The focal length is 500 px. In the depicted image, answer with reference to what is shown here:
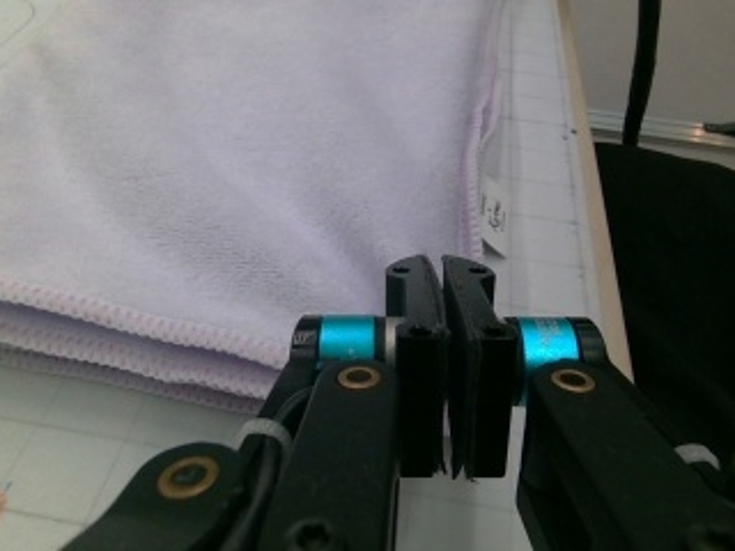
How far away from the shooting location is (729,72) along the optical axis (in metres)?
1.17

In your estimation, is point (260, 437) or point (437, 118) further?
point (437, 118)

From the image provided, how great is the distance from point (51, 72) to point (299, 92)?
4.05 inches

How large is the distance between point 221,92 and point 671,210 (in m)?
0.31

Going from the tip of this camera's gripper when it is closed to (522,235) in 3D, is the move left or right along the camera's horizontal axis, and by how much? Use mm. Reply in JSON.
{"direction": "right", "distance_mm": 38}

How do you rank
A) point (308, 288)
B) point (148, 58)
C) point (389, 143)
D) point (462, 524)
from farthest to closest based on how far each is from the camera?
1. point (148, 58)
2. point (389, 143)
3. point (308, 288)
4. point (462, 524)

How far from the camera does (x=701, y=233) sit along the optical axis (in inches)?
12.96

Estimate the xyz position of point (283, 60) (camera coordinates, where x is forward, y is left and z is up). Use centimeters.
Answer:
(22.5, 3.7, 9.7)

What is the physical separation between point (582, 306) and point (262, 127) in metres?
0.13

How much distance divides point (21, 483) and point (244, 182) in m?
0.11

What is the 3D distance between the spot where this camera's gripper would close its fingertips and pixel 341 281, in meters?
0.04

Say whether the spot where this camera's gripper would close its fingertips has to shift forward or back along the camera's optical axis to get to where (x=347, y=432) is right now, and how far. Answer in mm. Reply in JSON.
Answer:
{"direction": "back", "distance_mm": 53}

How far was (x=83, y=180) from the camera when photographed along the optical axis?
0.18m

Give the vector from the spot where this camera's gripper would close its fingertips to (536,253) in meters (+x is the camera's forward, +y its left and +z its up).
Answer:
(0.049, -0.041, 0.015)

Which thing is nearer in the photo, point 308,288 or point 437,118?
point 308,288

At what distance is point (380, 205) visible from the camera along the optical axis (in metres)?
0.17

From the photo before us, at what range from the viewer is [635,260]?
33.1 cm

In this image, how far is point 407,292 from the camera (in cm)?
9.5

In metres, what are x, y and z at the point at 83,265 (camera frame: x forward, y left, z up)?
(0.153, 0.085, 0.003)

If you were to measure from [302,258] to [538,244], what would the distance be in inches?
3.07

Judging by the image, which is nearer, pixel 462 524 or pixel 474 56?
pixel 462 524

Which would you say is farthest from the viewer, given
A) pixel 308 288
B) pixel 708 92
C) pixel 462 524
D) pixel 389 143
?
pixel 708 92

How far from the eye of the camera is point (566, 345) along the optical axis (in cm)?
7.8

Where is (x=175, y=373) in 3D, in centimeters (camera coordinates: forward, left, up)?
(13.3, 5.0, -2.6)

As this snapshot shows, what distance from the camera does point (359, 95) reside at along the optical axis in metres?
0.21

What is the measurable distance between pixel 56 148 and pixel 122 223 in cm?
5.0

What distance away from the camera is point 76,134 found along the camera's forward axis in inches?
7.47
